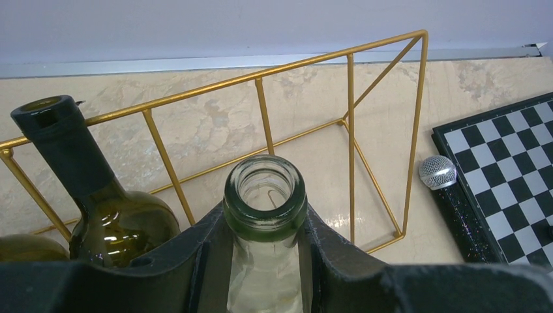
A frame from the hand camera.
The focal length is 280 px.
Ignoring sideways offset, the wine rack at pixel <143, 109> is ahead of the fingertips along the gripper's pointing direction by 2.8 inches.
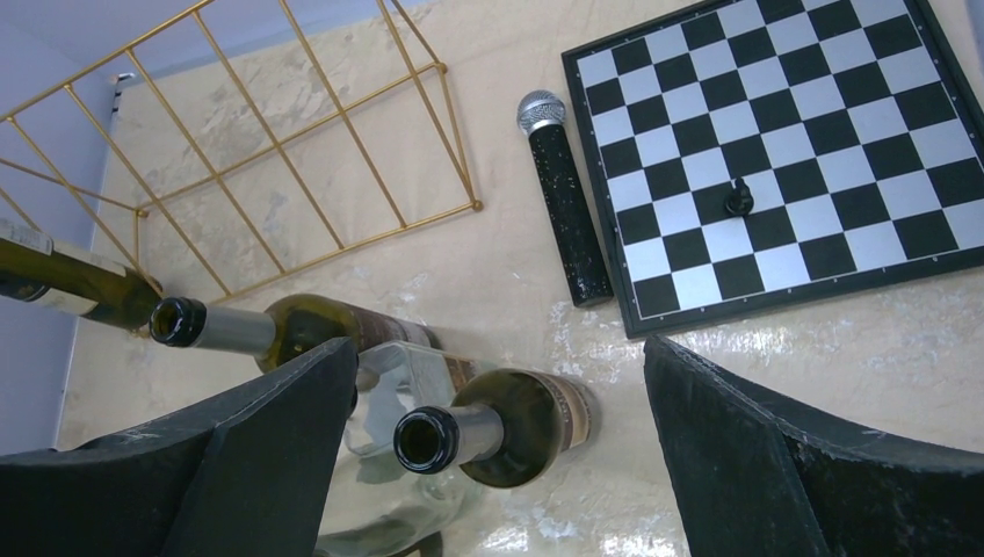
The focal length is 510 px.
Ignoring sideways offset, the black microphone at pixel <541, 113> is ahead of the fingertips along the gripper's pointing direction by 15.4 inches.
